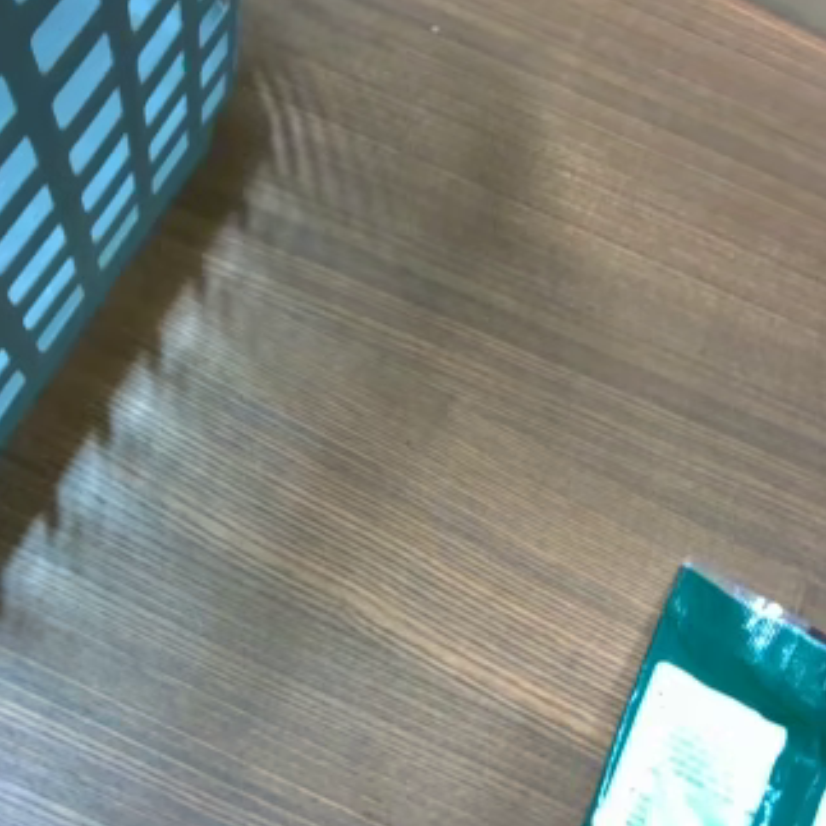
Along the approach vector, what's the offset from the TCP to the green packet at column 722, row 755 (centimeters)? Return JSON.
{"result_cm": 13.8}
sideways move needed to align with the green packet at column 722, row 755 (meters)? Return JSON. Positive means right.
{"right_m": 0.114}
